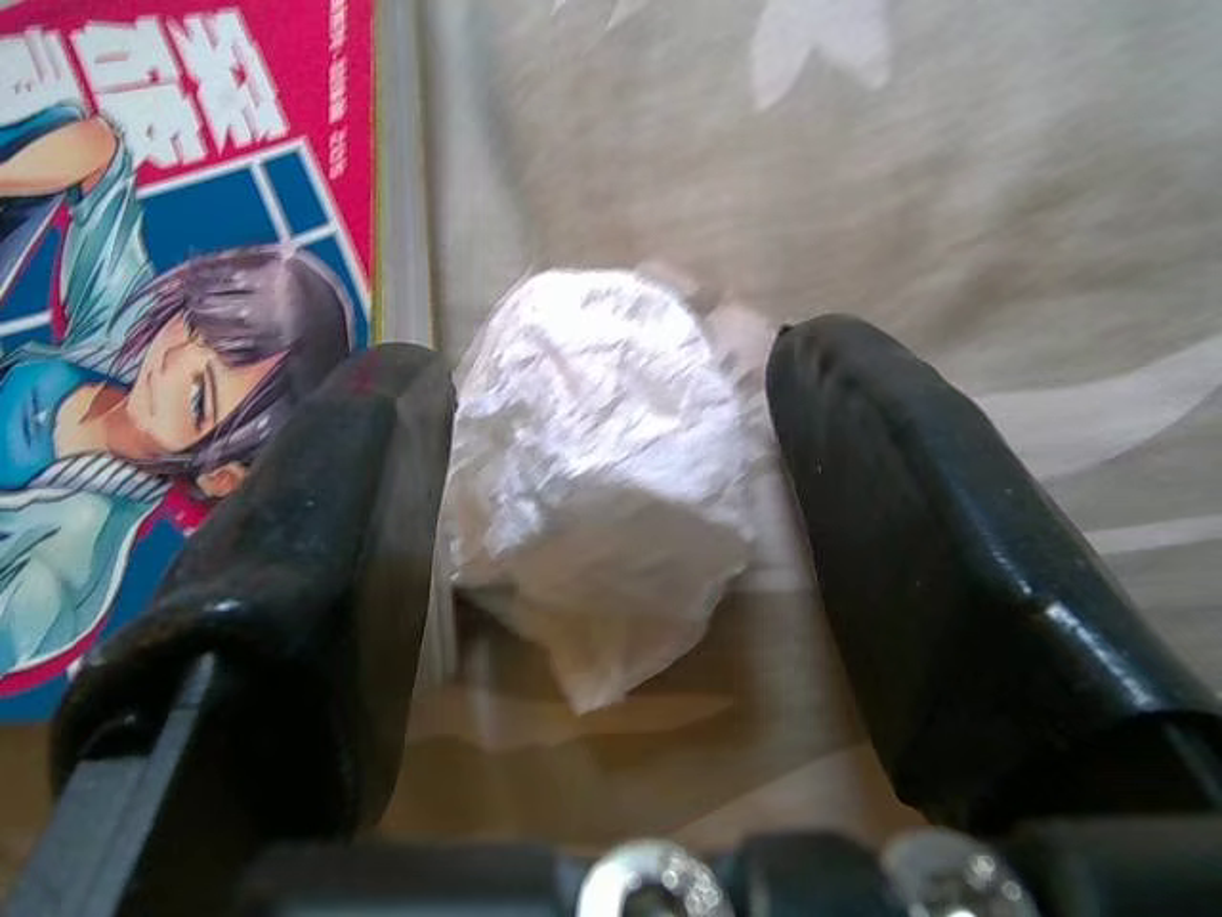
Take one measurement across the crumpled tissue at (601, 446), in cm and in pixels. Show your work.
Physical size: about 6.3 cm
Edges: (586, 712), (612, 269)
Apparent size = sqrt((612 - 586)^2 + (712 - 269)^2) = 444 px
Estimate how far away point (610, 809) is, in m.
0.12
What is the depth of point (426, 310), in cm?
13.0
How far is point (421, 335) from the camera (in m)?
0.13
